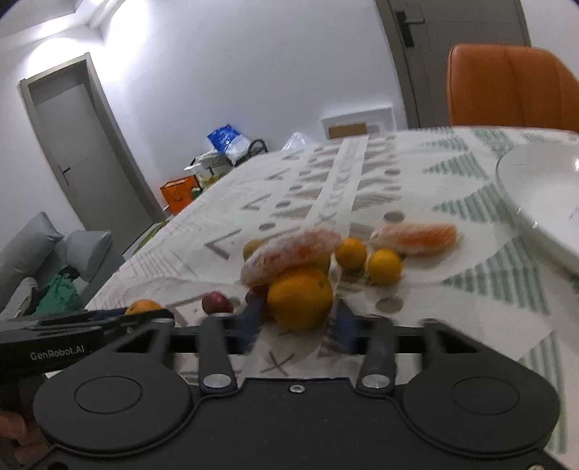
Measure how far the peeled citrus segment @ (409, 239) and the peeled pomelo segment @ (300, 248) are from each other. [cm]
approx. 8 centimeters
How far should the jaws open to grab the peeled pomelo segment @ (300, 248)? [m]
approx. 0.02 meters
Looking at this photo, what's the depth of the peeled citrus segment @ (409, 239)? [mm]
approx. 183 millimeters
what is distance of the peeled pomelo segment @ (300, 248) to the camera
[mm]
approx. 158 millimeters
